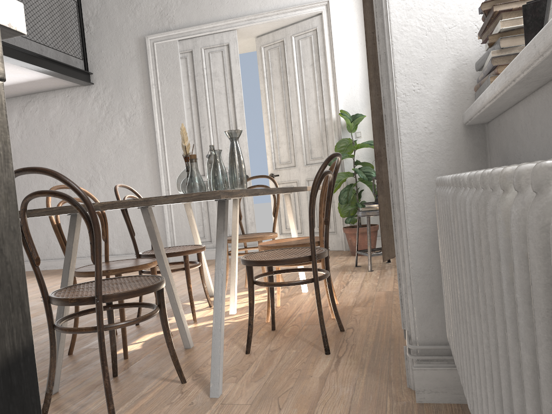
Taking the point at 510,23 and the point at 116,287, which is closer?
the point at 510,23

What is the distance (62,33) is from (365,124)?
168 inches

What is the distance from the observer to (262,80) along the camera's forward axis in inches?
245

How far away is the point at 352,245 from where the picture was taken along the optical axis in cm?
516

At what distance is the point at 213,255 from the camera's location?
6.09 m

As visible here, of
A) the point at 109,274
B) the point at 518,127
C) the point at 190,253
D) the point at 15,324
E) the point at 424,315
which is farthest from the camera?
the point at 190,253

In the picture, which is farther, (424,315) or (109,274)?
(109,274)

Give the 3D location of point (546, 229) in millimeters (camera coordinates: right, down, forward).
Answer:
(212, 14, 375)

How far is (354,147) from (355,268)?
1.47 meters

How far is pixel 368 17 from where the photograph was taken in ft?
7.27

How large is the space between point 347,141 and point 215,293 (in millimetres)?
3730

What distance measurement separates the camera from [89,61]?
6402 mm

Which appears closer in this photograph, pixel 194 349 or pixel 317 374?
pixel 317 374

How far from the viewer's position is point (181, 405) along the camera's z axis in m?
1.78

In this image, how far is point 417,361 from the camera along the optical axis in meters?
1.62

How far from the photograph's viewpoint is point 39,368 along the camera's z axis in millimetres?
2376

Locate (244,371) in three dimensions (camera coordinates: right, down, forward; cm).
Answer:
(-14, 69, 206)

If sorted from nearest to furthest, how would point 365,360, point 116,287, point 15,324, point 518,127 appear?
point 15,324 → point 518,127 → point 116,287 → point 365,360

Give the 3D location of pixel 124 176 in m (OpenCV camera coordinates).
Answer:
(-2.02, -0.47, 6.37)

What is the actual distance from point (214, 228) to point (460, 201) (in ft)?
17.8

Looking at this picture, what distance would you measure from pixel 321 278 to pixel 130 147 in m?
4.73

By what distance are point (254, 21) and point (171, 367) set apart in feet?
15.4

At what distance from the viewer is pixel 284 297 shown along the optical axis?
136 inches
